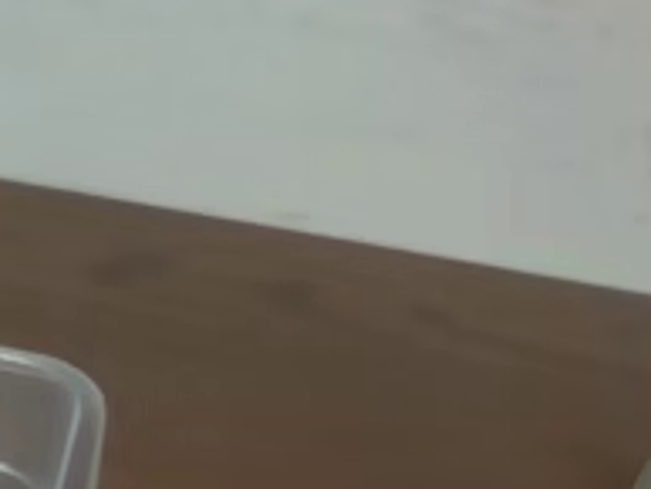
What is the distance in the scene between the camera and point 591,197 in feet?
2.107

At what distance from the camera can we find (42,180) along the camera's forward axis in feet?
1.954

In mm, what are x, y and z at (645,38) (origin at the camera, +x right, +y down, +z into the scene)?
(160, -104, 609)

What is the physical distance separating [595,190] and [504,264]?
6.3 centimetres

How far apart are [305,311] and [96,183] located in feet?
0.479

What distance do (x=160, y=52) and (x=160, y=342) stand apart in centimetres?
17.3

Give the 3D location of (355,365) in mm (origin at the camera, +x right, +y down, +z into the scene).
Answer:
(12, 56, 507)

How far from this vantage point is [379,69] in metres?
0.596

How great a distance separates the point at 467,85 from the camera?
606 mm

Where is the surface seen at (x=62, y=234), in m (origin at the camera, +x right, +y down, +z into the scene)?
(-0.135, -0.005, 0.552)

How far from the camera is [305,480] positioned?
0.417m

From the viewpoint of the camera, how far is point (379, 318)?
1.823 feet

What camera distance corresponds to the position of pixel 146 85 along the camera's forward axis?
1.911 ft

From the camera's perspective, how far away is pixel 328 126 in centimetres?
60.6

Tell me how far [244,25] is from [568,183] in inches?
7.89

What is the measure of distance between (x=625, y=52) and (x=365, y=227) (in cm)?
15.9

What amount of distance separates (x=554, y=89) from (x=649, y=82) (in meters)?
0.049

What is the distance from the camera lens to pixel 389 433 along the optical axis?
464 mm
